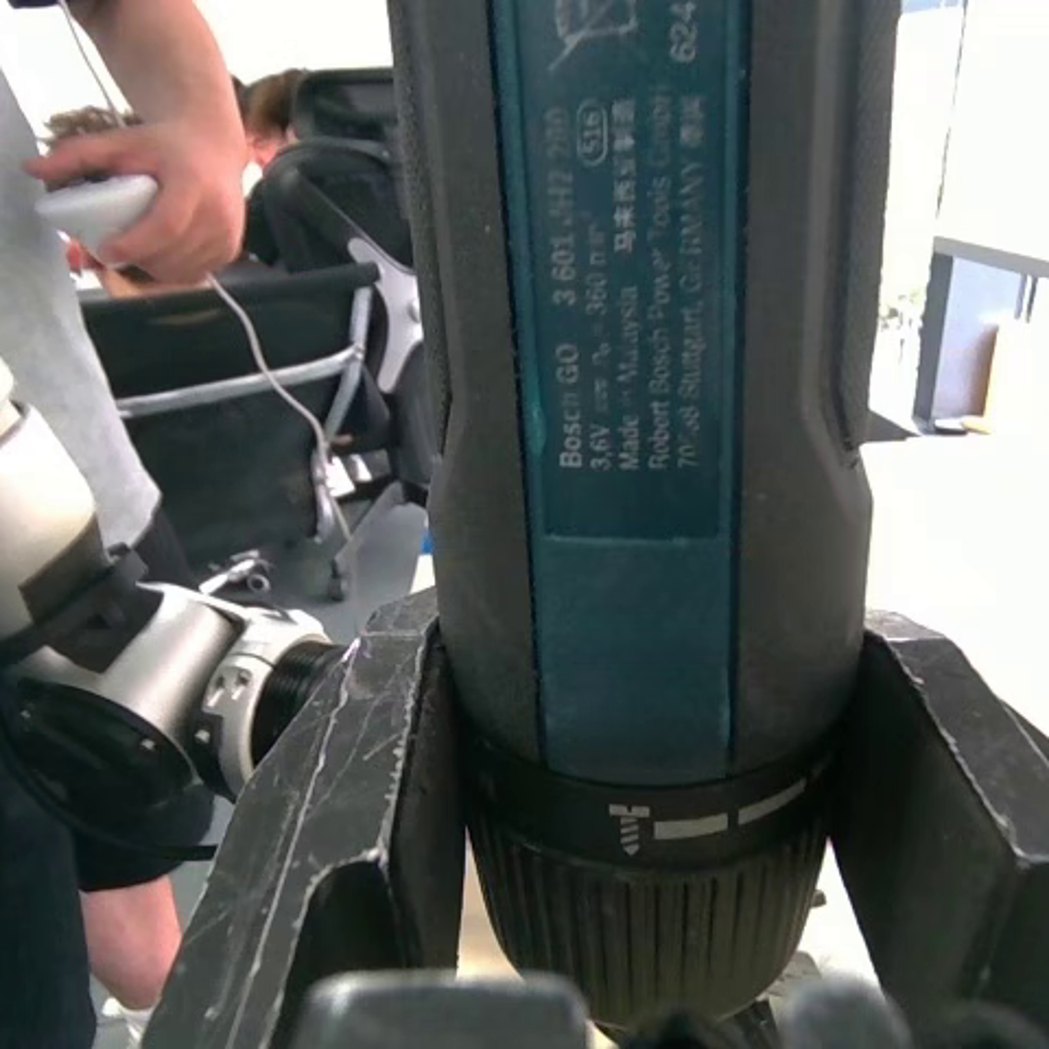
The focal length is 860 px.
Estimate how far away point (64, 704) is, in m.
0.275
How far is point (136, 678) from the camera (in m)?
0.278
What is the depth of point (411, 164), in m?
0.063
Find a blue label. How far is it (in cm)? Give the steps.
Pixel: (623, 103)
Edge pixels: (523, 391), (737, 391)
Size in the image = 737 - 523 = 214 px
Actual size ≈ 1.5 cm
Distance from the camera = focal length · actual size / size in the image = 860 · 1.5 / 214 = 6.0 cm
